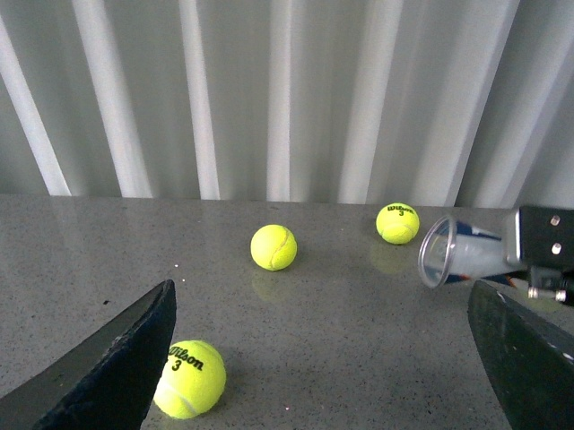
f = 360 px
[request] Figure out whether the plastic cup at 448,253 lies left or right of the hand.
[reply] right
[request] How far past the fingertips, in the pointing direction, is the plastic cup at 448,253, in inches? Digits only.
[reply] 7.5
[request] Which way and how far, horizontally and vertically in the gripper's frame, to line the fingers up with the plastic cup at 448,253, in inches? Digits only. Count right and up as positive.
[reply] (5.5, -4.8)
